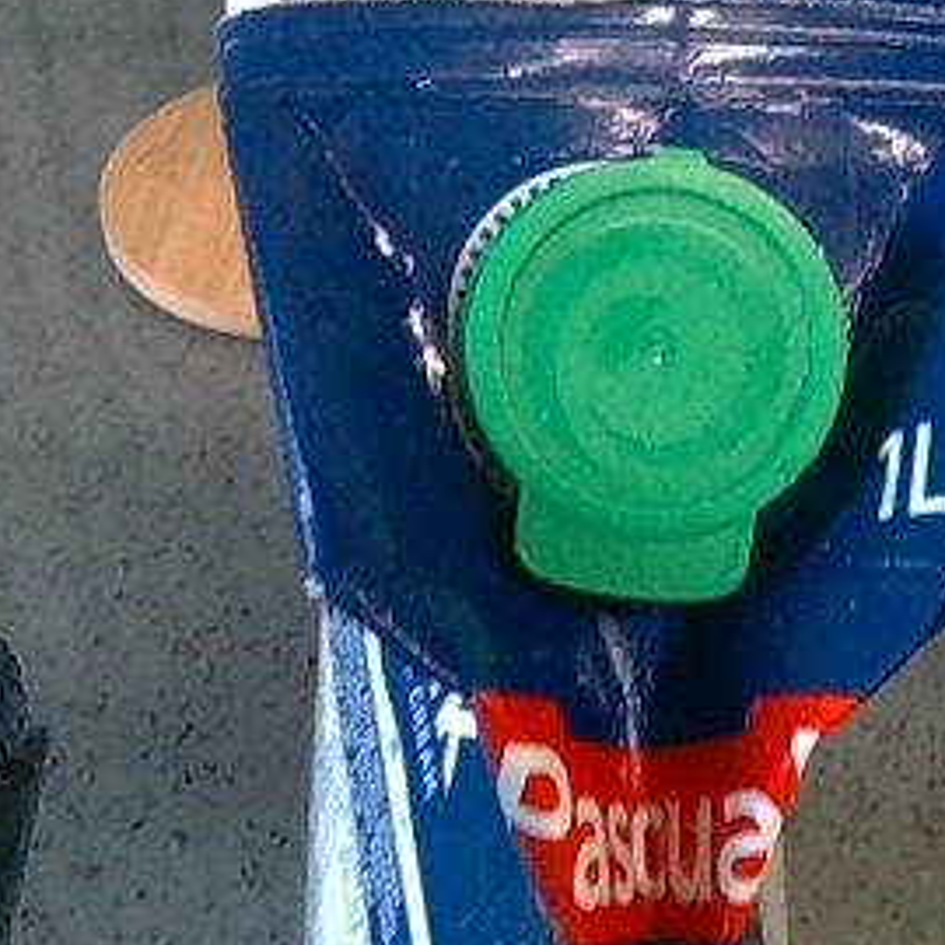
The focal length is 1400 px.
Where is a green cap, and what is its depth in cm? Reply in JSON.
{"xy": [652, 327], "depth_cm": 10.3}
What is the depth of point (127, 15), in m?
0.517
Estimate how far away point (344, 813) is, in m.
0.176
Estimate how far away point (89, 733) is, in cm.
28.9
